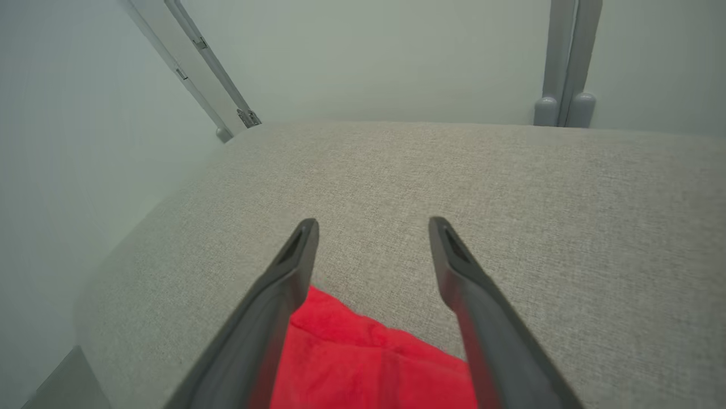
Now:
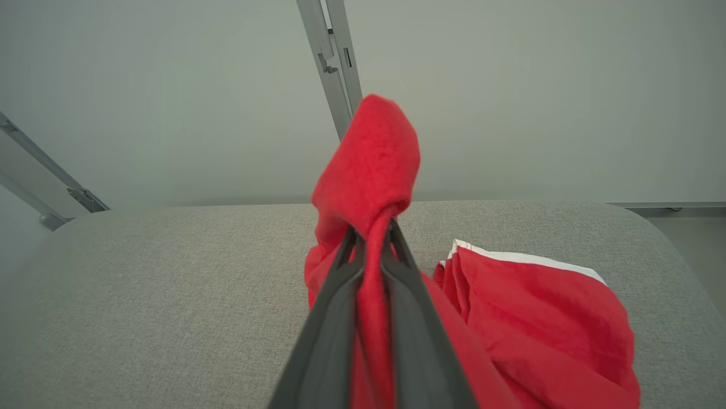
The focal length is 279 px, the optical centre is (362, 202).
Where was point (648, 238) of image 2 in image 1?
out of view
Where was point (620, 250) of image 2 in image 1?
out of view
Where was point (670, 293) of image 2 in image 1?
out of view
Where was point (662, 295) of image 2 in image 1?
out of view
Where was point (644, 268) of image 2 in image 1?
out of view
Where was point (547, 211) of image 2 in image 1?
out of view
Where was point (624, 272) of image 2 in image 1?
out of view
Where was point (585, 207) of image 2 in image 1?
out of view
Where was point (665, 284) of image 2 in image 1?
out of view
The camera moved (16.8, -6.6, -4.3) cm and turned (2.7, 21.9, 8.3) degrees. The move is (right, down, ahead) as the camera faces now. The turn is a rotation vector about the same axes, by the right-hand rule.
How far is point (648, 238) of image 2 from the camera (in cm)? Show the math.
In image 1: out of view, so can't triangulate
Depth ≈ 28.7 cm
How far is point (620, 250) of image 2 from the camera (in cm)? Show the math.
In image 1: out of view, so can't triangulate
Depth ≈ 27.7 cm
